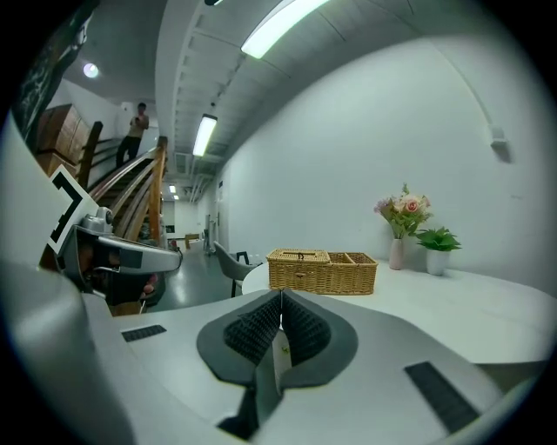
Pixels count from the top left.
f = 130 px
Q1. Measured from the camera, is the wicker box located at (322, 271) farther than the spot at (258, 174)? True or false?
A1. False

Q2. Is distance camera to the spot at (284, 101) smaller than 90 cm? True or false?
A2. False

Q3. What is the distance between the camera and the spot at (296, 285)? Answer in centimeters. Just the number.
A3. 36.1

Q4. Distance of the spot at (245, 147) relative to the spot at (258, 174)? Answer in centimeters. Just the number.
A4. 75.3

